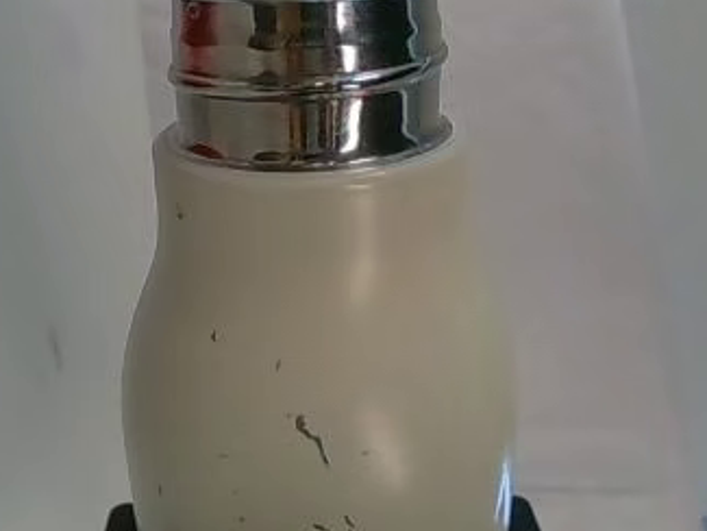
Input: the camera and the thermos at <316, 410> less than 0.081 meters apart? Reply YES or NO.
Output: NO
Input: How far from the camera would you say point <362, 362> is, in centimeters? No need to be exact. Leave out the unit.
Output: 13
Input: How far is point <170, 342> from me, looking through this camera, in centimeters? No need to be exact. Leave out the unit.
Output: 13
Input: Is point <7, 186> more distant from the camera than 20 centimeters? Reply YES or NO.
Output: YES
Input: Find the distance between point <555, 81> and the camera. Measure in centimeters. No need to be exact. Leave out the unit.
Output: 57
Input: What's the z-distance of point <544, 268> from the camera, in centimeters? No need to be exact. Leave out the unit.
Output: 56
